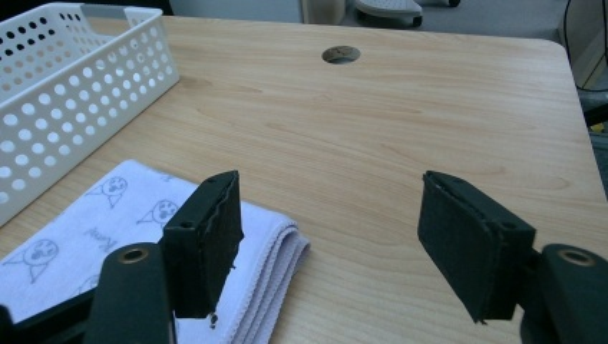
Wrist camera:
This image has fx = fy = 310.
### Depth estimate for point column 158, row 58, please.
About 35.3 cm.

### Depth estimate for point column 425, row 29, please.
About 165.7 cm.

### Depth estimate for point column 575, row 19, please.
About 135.5 cm.

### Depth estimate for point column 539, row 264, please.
About 6.3 cm.

